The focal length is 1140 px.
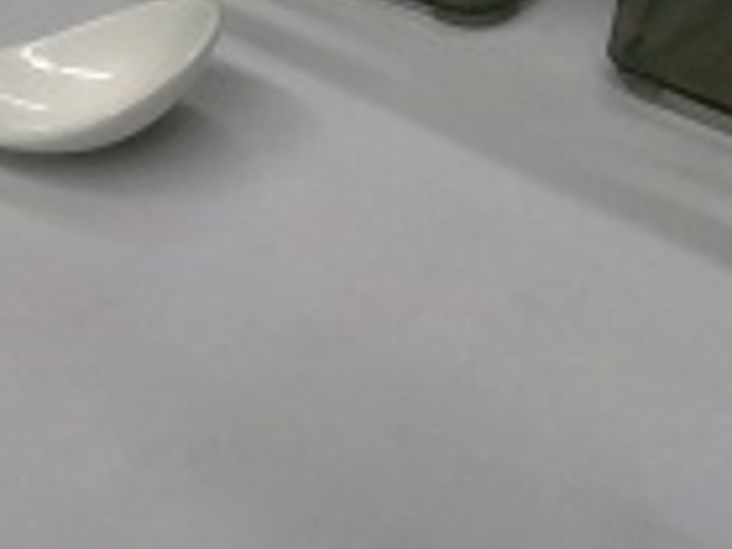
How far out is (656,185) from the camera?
0.696ft

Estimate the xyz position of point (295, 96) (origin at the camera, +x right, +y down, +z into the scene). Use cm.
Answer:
(-1.5, -3.6, 23.6)

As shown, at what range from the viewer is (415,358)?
18.3 centimetres

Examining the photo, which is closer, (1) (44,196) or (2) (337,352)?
(2) (337,352)

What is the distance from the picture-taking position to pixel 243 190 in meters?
0.21

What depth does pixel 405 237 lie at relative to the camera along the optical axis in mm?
204

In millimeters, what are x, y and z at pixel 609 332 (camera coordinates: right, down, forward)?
(37, 10, 187)

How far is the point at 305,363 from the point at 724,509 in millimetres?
64

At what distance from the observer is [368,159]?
221 millimetres

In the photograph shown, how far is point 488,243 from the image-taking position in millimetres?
202

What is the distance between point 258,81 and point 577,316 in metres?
0.09

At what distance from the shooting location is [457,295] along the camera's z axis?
19.3cm

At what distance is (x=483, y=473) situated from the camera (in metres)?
0.17

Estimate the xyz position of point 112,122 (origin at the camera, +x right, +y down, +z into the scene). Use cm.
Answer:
(-4.7, -2.8, 21.0)

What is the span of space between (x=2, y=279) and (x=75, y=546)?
0.202 ft

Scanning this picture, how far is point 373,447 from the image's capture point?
17.0cm

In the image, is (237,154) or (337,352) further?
(237,154)

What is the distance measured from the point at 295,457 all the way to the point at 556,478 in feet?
0.12

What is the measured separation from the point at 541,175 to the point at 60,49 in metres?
0.10

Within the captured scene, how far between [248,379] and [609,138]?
85 mm
